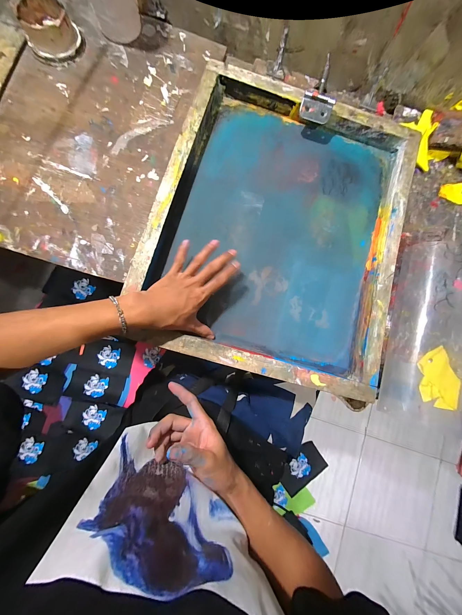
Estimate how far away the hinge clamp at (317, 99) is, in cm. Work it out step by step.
Edges: (329, 53), (303, 120)
Physical size ~ 14.5 cm
Size in the image = sqrt((329 - 303)**2 + (120 - 53)**2) = 72 px
Focal length ~ 220 px
Distance from the camera = focal length * physical size / size in the image = 220 * 14.5 / 72 = 44.3 cm
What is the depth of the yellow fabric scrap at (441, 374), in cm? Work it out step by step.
Edges: (425, 353), (453, 411)
Physical size ~ 12.7 cm
Size in the image = sqrt((453 - 425)**2 + (411 - 353)**2) = 64 px
Distance from the camera = focal length * physical size / size in the image = 220 * 12.7 / 64 = 43.7 cm
